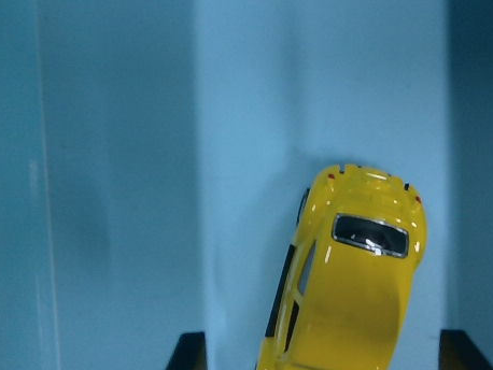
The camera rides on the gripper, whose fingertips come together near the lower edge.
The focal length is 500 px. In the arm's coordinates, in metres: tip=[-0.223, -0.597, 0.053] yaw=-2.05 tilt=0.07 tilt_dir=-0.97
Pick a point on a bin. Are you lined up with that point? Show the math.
Bin: pixel (111, 130)
Spot straight below the gripper: (320, 347)
Error right in the picture ≈ -0.076 m
Error up in the picture ≈ 0.075 m
Picture right, in the arm's axes = (cos(yaw), sin(yaw)) = (cos(-2.05), sin(-2.05)) = (-0.461, -0.887)
Picture up, in the arm's axes = (-sin(yaw), cos(yaw)) = (0.887, -0.461)
Move = error right * picture right + error up * picture up = -0.076 * (-0.461, -0.887) + 0.075 * (0.887, -0.461) = (0.102, 0.033) m
Goal = tip + move = (-0.223, -0.597) + (0.102, 0.033) = (-0.121, -0.564) m
Distance to move = sqrt(0.102^2 + 0.033^2) = 0.107 m
Lined up (within 0.02 m)? 0.107 >= 0.02, so no
